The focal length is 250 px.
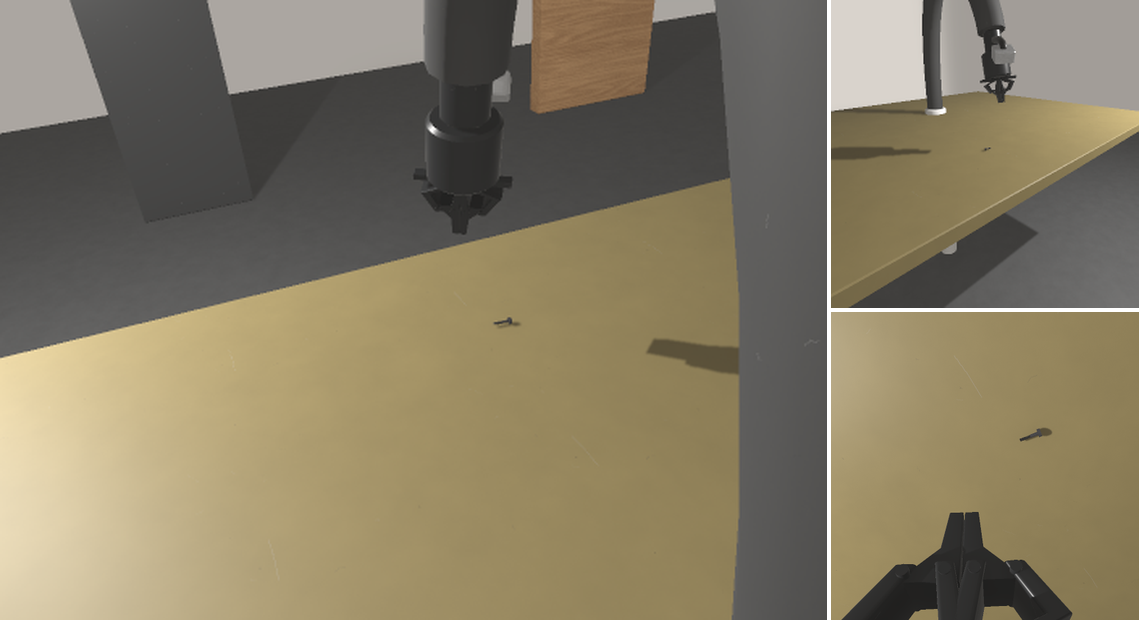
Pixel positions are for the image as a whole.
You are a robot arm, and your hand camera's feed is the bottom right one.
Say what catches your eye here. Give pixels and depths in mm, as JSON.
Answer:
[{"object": "bolt", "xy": [1032, 435], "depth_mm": 218}]

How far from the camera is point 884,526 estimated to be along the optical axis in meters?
0.282

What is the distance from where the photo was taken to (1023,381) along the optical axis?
205mm

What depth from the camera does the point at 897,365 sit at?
0.686 ft

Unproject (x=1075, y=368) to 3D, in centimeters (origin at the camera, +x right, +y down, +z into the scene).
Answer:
(7.1, -7.6, 19.7)

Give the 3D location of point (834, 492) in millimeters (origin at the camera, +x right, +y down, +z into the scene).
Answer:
(-155, 28, 268)

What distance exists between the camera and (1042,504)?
25.2cm

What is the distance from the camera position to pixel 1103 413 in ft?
0.686

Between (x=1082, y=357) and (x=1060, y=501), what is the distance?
13.1cm

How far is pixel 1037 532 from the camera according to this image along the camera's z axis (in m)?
0.267

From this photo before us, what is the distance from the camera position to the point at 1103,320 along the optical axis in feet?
0.597

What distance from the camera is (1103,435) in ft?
0.711

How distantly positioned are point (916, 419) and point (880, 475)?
0.234ft

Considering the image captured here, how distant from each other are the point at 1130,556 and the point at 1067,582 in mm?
78

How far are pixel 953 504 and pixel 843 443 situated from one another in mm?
118
